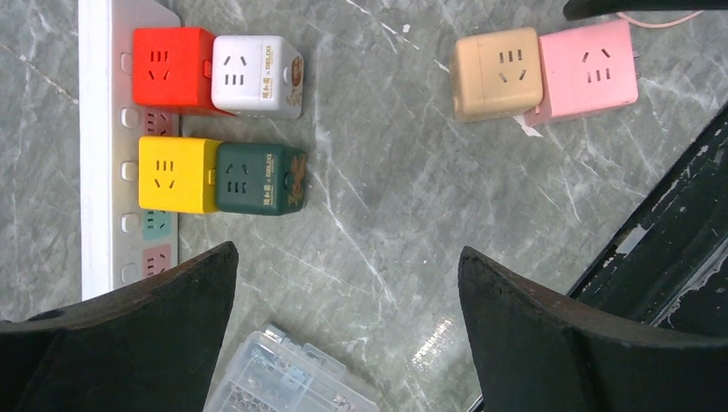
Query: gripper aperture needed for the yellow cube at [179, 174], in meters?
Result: 0.061 m
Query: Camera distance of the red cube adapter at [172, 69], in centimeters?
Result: 28.3 cm
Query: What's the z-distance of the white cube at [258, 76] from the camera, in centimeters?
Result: 28.2 cm
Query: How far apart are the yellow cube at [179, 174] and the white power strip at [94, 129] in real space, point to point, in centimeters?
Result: 7.0 cm
